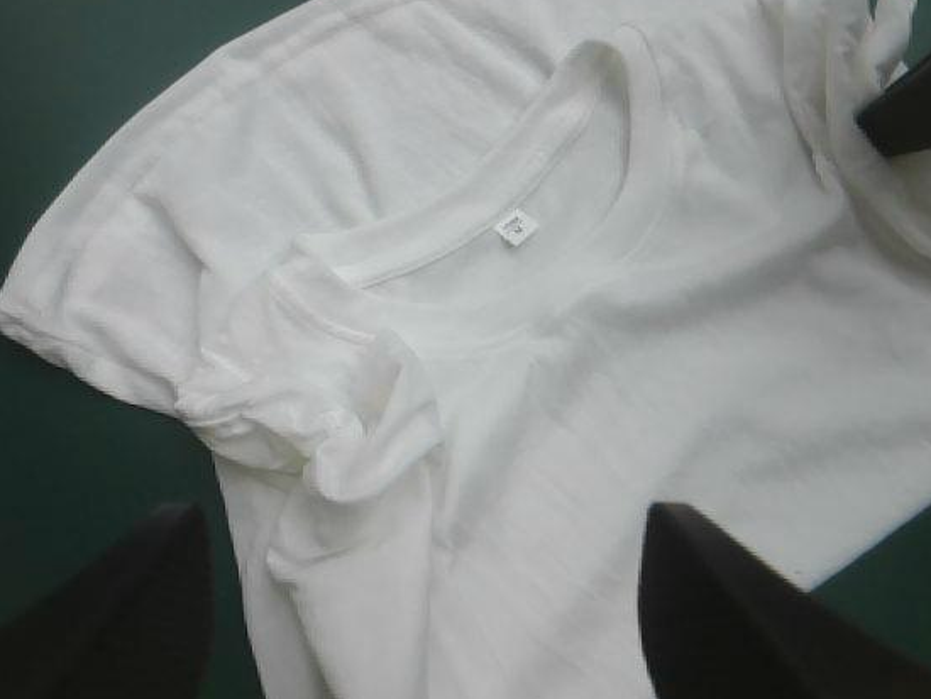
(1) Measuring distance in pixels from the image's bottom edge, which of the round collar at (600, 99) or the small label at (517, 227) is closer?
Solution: the small label
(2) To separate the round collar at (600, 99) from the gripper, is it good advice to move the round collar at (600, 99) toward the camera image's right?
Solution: yes
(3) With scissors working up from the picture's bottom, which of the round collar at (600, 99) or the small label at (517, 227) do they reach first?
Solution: the small label
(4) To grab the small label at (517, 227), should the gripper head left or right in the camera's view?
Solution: right
